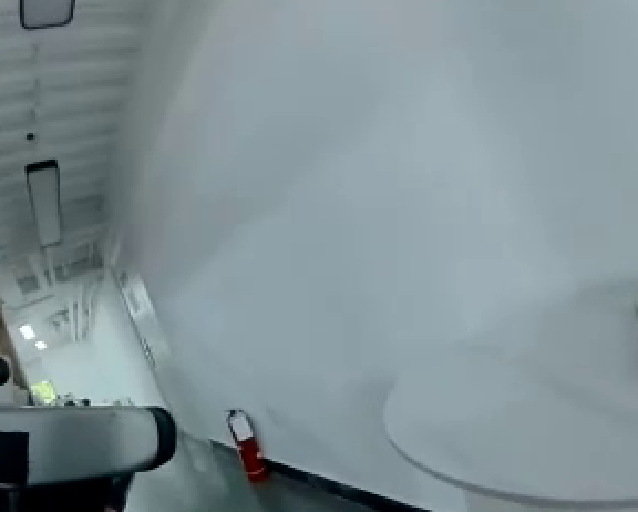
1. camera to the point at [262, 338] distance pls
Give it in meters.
1.48 m
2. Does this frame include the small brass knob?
no
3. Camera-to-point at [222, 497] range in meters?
1.56 m
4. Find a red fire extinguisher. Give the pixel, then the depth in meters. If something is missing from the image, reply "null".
[242, 444], 1.61 m
